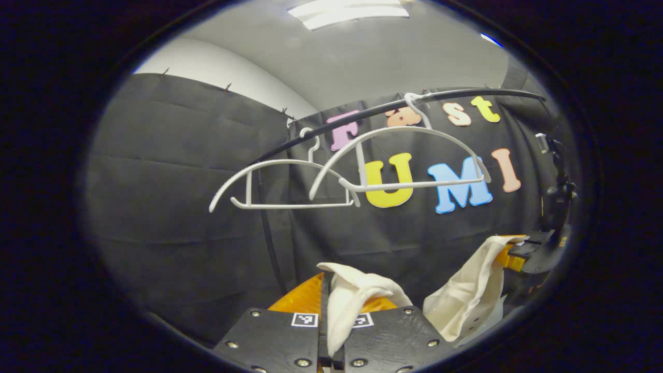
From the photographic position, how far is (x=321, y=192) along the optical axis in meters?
1.062

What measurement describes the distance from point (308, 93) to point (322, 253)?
108.74 inches

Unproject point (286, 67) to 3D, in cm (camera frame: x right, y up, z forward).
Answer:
(-65.9, 208.2, 178.1)

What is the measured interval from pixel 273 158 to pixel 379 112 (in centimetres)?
100.6

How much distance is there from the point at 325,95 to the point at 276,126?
5.589 feet

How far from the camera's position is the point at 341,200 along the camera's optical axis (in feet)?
3.280

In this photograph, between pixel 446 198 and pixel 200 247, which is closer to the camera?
pixel 200 247

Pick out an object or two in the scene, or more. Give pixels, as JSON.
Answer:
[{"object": "white plastic hangers", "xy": [399, 155]}, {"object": "clothes", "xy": [469, 290]}, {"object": "black rail", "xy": [456, 94]}, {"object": "ceiling", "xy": [373, 57]}]

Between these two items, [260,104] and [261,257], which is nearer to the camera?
[261,257]

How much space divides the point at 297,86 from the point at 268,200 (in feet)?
7.740

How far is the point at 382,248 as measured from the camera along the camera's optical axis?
0.791 meters

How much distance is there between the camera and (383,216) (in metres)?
0.838

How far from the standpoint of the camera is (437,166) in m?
0.769

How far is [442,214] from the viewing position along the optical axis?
686 mm

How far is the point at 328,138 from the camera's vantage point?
3.886 ft

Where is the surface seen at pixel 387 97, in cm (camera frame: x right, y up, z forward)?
(43.3, 79.5, 103.2)

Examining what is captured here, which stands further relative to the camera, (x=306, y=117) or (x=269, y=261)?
(x=306, y=117)

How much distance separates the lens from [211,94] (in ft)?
2.403
